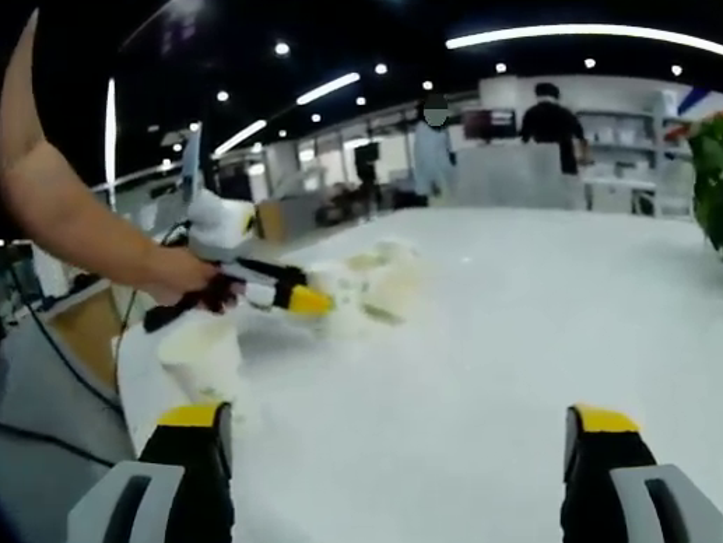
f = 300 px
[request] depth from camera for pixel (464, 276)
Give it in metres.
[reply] 0.462 m.
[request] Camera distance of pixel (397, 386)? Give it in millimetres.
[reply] 249 mm.
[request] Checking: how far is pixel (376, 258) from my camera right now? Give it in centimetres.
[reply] 43.3 cm.
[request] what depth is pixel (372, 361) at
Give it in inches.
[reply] 11.5 in.
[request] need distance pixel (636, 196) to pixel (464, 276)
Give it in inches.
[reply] 101.7 in.
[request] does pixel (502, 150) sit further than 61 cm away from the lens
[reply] Yes.
